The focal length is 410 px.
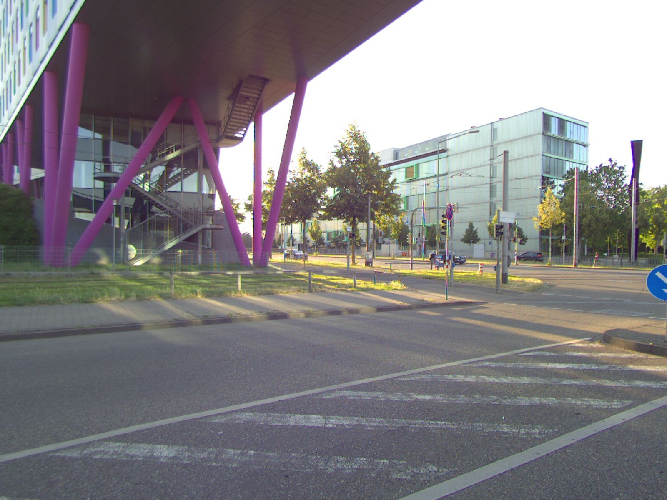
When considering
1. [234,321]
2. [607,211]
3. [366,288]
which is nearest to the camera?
[234,321]

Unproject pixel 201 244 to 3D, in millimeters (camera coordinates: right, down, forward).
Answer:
(-11493, -446, 35780)

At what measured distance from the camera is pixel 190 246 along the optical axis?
35.0 meters

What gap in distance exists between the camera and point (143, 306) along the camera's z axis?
1011cm

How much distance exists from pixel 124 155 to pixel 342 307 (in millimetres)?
29975

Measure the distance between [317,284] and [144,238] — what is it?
695 inches

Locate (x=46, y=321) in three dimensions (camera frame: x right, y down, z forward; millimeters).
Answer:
(-5687, 1372, 8085)

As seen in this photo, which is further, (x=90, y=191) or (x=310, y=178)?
(x=310, y=178)

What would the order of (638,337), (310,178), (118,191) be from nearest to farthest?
(638,337) < (118,191) < (310,178)

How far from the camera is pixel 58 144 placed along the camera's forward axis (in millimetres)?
22022

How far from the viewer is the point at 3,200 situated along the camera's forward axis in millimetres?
30206

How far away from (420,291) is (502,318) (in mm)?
5459

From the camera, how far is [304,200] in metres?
48.7

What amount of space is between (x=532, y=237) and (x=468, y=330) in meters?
74.5

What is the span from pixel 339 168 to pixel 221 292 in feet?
84.3

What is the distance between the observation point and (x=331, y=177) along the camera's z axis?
3758 centimetres

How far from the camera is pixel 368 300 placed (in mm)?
12477

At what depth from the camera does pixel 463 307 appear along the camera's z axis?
12.1 metres

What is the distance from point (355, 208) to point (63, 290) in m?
27.7

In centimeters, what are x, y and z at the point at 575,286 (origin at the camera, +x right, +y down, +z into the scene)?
(1098, 159, 1867)

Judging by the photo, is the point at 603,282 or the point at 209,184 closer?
the point at 603,282

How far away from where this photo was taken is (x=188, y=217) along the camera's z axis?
32.5m

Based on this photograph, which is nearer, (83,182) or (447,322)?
(447,322)
